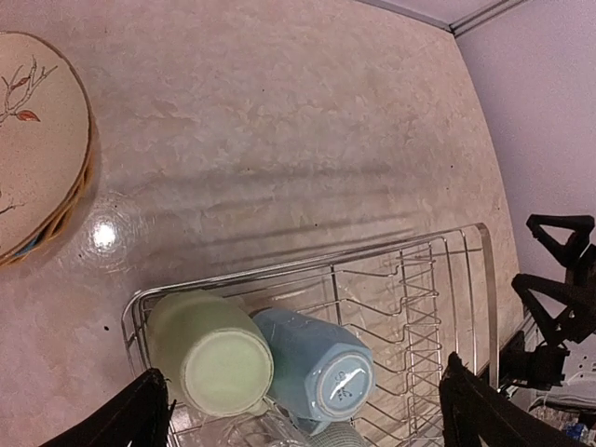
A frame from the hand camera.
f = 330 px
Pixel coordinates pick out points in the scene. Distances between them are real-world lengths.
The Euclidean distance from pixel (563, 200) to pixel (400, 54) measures 480 millimetres.
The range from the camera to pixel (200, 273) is 300 millimetres.
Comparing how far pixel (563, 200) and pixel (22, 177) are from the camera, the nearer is pixel (22, 177).
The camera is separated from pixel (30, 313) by 214 millimetres.
